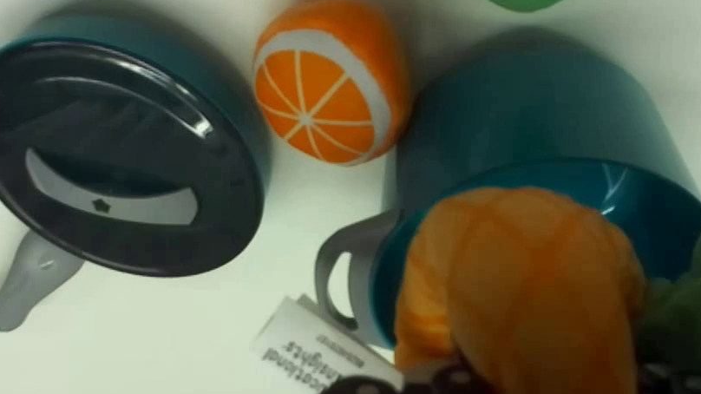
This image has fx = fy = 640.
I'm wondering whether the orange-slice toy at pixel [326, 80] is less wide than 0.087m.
yep
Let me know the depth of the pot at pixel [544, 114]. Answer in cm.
The pot at pixel [544, 114] sits about 18.8cm away.
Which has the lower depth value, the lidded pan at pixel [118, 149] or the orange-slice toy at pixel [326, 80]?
The orange-slice toy, I think.
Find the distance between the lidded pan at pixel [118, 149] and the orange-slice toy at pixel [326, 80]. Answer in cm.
Roughly 8.7cm.
